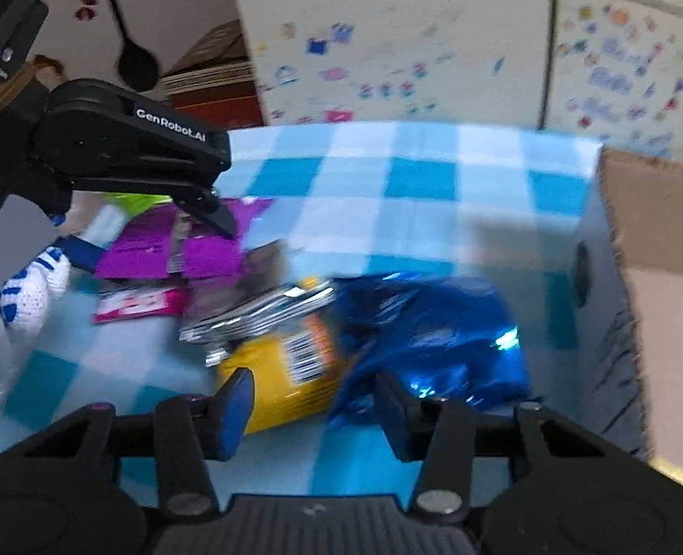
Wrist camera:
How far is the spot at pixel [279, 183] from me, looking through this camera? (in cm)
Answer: Approximately 32.5 centimetres
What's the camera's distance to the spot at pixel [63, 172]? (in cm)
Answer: Approximately 14.3 centimetres
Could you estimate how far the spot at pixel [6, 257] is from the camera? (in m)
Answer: Approximately 0.118 metres
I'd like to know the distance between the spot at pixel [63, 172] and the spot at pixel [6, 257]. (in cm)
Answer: Approximately 4.4 centimetres
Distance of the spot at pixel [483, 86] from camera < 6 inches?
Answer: No
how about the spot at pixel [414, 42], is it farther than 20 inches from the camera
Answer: No
